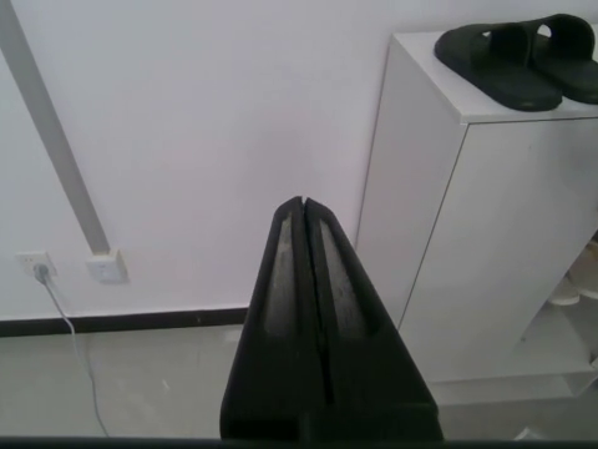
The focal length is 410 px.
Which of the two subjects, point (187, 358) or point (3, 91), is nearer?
point (3, 91)

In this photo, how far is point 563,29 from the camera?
0.465m

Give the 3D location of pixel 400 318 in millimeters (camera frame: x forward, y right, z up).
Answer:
(602, 146, -138)

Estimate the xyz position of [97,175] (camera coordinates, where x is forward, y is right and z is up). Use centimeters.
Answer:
(64.8, -33.6, 8.2)

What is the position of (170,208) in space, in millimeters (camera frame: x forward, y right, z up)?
(716, -235, 28)

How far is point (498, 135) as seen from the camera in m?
0.399

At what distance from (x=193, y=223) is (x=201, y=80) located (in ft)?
0.900

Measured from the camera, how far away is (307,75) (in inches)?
23.34

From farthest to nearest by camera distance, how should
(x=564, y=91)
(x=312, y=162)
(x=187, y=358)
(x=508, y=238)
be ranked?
(x=187, y=358) → (x=312, y=162) → (x=508, y=238) → (x=564, y=91)

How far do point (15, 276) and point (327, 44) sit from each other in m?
0.740

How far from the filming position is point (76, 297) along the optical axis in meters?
0.841

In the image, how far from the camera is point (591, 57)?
0.457 m

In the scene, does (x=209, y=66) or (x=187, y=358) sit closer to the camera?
(x=209, y=66)

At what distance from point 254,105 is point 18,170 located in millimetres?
399

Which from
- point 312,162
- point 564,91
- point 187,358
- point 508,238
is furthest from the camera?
point 187,358

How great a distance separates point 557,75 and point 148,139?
53.3 centimetres

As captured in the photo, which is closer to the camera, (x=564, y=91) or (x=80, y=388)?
(x=564, y=91)

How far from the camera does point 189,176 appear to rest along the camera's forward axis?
67.6 centimetres

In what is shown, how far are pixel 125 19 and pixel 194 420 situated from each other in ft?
2.422

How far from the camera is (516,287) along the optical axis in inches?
23.11

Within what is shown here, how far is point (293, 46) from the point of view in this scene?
564 millimetres

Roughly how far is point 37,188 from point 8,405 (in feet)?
1.641

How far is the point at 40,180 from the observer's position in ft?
2.092
